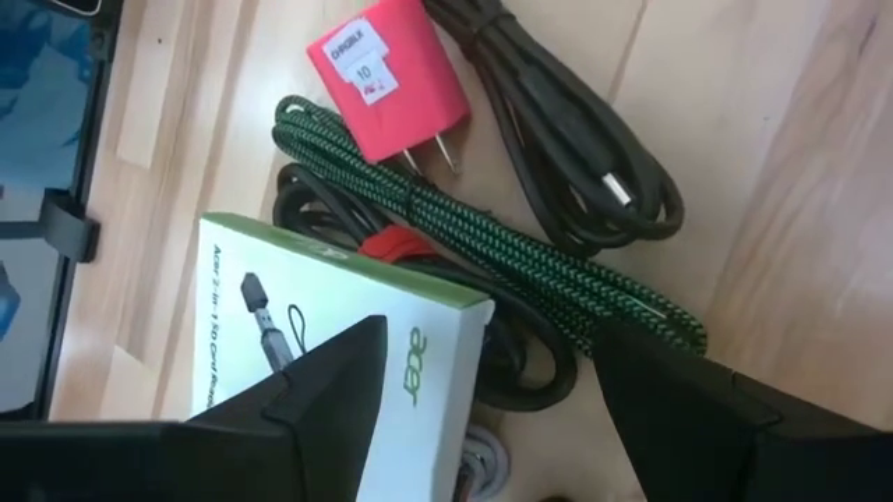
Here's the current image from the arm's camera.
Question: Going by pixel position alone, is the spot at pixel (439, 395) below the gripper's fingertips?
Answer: Yes.

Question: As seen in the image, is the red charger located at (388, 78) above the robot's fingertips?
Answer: Yes.

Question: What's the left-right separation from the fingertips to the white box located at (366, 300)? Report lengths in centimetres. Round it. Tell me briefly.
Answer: Maybe 3 centimetres to the left.

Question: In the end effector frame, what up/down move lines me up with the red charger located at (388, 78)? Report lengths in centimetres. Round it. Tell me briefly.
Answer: You need 6 centimetres up.

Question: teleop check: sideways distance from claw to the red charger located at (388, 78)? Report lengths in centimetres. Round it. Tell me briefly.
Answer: Around 3 centimetres to the left.

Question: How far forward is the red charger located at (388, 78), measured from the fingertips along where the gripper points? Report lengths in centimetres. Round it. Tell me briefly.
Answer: Estimated 4 centimetres.

